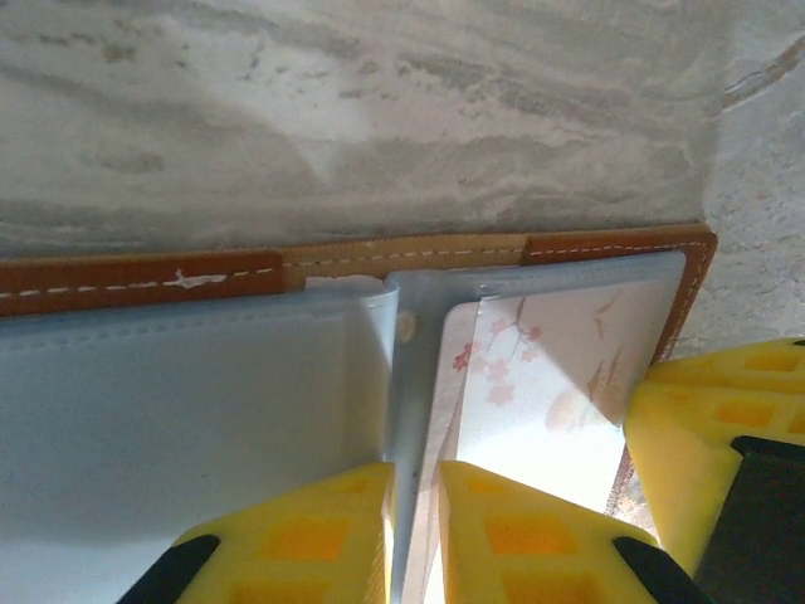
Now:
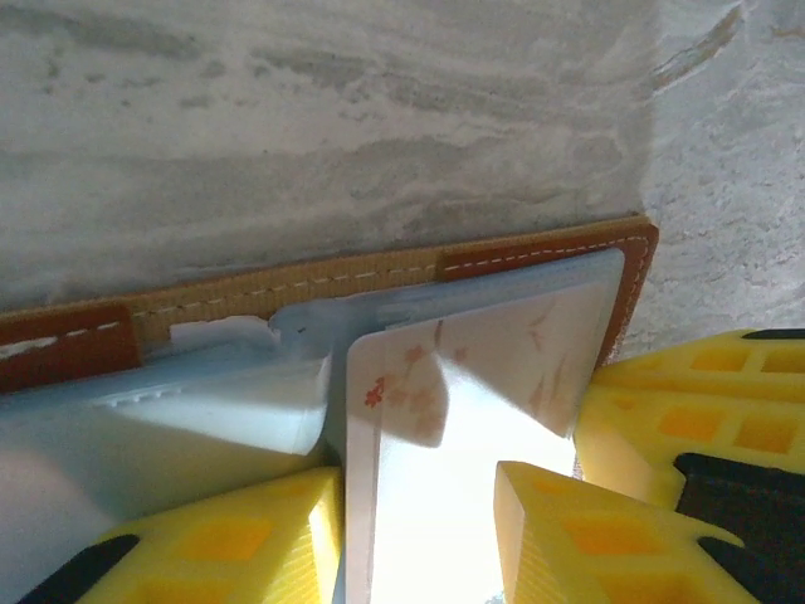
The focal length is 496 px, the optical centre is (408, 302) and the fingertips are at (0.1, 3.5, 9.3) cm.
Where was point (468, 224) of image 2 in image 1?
[551, 217]
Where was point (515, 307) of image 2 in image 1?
[585, 294]
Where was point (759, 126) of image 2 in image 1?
out of view
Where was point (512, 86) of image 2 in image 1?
[601, 96]
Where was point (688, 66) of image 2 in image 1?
[756, 87]
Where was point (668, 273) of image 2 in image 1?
[722, 281]
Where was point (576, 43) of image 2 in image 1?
[659, 62]
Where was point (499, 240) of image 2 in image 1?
[577, 233]
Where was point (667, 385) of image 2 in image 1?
[720, 382]
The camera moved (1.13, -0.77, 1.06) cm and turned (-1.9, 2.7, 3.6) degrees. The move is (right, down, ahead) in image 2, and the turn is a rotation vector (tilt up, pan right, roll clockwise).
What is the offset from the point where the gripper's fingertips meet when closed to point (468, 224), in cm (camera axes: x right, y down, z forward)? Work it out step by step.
Same point in image 1: (551, 217)
Lens distortion: small
With the camera's turn undone = (551, 217) rotated by (1.9, -2.7, -3.6) degrees = (521, 193)
Disparity in x = 521 - 468 = 53 px
Pixels from centre = 521 - 408 = 113 px
Depth = (focal length × move right - pixels from centre × move ahead) / disparity = (496 × 1.13 - 113 × 1.06) / 53 = (560.48 - 119.78) / 53 = 440.7 / 53 = 8.3 cm
Right of the camera = (x - centre x) × depth / focal length = (468 - 408) × 8.3 / 496 = 1.0 cm
Down from the camera = (y - centre y) × depth / focal length = (224 - 302) × 8.3 / 496 = -1.3 cm
From the fingertips = (right, down, depth) - fingertips = (1.0, -1.3, 8.3) - (0.1, 3.5, 9.3) = (0.9, -4.8, -1.0) cm
Between the fingers? no
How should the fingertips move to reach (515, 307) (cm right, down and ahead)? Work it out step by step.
Same point in image 1: (585, 294)
Lens distortion: small
With the camera's turn undone = (585, 294) rotated by (1.9, -2.7, -3.6) degrees = (558, 268)
Disparity in x = 558 - 515 = 43 px
Pixels from centre = 558 - 408 = 150 px
Depth = (focal length × move right - pixels from centre × move ahead) / disparity = (496 × 1.13 - 150 × 1.06) / 43 = (560.48 - 159) / 43 = 401.48 / 43 = 9.3 cm
Right of the camera = (x - centre x) × depth / focal length = (515 - 408) × 9.3 / 496 = 2.0 cm
Down from the camera = (y - centre y) × depth / focal length = (307 - 302) × 9.3 / 496 = 0.1 cm
From the fingertips = (right, down, depth) - fingertips = (2.0, 0.1, 9.3) - (0.1, 3.5, 9.3) = (1.9, -3.4, 0.0) cm
Between the fingers? no
